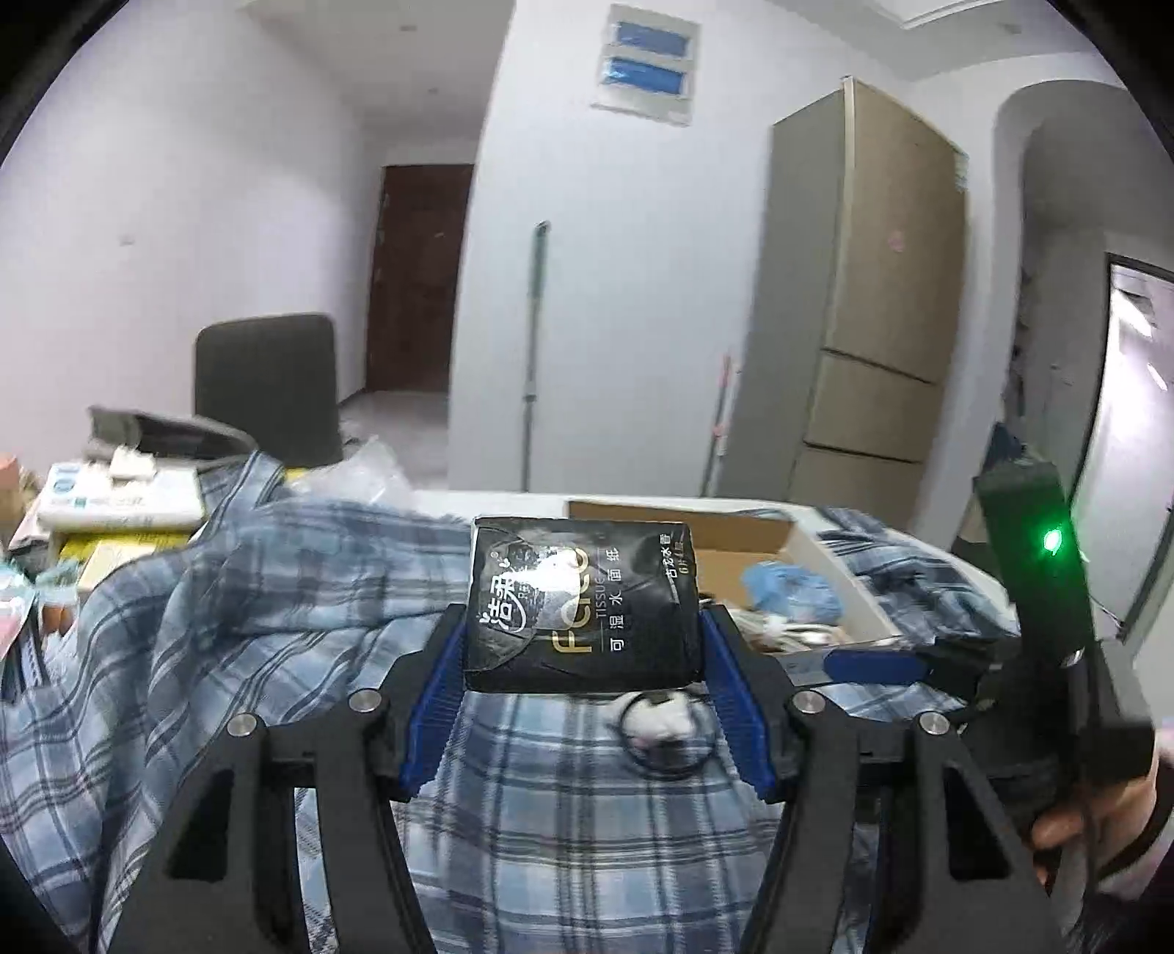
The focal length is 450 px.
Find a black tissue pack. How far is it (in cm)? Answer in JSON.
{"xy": [572, 604], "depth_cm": 11.4}
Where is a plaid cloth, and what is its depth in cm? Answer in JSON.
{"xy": [536, 842], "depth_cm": 15.7}
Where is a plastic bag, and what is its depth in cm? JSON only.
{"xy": [373, 478], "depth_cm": 36.7}
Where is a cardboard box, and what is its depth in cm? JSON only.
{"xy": [727, 541], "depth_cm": 42.4}
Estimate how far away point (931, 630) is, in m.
0.322
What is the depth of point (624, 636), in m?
0.112
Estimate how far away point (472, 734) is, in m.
0.205
